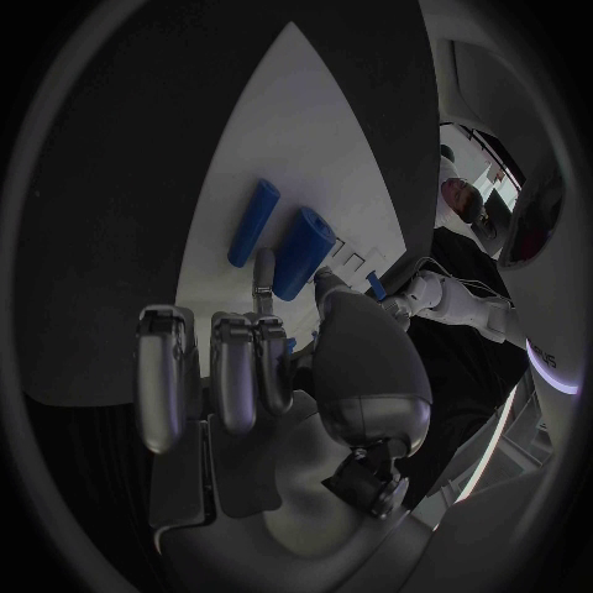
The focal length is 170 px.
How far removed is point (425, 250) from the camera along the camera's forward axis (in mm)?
436

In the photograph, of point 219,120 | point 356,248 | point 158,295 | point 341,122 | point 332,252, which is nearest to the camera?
point 219,120

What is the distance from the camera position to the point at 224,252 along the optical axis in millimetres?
117

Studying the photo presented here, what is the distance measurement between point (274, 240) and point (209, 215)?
55 mm

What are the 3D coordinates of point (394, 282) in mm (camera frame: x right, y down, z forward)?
(334, -35, 481)

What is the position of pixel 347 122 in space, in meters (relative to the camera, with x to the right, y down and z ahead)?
(0.037, -0.092, 0.084)

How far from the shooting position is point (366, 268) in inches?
10.08

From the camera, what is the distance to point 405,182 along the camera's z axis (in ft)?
0.508

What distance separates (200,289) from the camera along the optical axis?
130 mm

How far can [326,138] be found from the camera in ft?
0.289

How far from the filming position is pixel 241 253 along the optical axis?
0.107m

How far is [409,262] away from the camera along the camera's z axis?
0.416 m

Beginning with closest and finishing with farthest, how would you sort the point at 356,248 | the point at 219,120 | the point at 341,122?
the point at 219,120 < the point at 341,122 < the point at 356,248

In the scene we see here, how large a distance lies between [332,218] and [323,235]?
0.048 meters

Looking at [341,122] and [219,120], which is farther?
[341,122]

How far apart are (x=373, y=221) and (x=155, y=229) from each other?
0.213m

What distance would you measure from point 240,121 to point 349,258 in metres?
0.148

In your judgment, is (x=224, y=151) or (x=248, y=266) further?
(x=248, y=266)

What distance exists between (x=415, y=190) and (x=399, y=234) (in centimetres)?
7.6

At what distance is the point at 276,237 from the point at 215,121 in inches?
3.21

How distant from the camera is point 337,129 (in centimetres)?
8.5

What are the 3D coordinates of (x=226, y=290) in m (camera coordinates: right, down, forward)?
(-0.061, -0.004, 0.148)

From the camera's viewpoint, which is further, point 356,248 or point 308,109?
point 356,248
